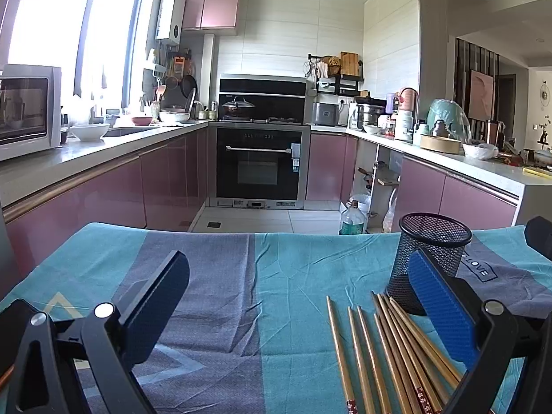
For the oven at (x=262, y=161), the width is 2.7 ft.
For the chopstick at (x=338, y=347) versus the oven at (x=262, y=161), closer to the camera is the chopstick.
